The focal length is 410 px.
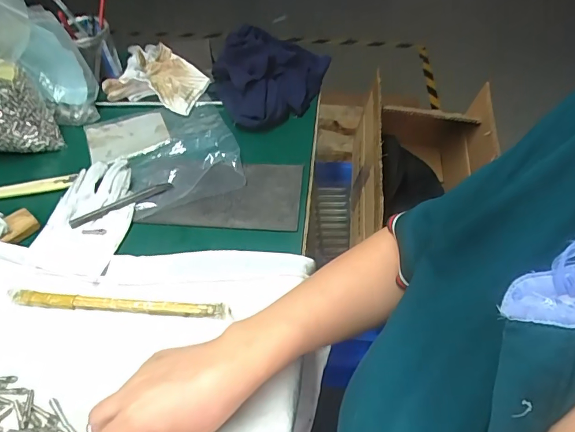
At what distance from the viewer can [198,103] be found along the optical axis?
629 mm

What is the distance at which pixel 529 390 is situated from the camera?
0.538 feet

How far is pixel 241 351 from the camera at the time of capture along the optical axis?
312 mm

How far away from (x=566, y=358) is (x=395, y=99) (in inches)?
48.35

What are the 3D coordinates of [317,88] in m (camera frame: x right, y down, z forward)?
(0.046, -0.198, 0.634)

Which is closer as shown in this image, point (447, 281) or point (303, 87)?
point (447, 281)

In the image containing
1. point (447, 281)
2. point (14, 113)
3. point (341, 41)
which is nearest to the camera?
point (447, 281)

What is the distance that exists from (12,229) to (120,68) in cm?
34.3

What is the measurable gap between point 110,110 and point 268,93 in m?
0.249

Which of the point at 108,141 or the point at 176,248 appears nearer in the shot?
the point at 176,248

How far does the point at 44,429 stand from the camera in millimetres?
333

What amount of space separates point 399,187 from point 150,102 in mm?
448

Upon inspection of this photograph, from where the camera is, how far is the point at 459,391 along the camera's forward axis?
20.5 centimetres

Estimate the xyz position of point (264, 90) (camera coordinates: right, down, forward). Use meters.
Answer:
(-0.033, -0.183, 0.590)

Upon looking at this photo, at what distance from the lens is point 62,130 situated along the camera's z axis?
1.932 ft

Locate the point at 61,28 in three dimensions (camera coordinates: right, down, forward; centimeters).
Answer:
(-30.5, -25.3, 54.9)

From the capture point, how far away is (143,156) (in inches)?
21.72

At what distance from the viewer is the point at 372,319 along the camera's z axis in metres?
0.364

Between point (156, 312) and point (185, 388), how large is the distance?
0.127 m

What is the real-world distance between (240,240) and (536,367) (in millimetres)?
333

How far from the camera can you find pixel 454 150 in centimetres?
77.4

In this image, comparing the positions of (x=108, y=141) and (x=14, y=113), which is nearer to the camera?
(x=14, y=113)

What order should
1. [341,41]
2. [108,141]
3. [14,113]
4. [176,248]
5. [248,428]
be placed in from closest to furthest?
[248,428]
[176,248]
[14,113]
[108,141]
[341,41]
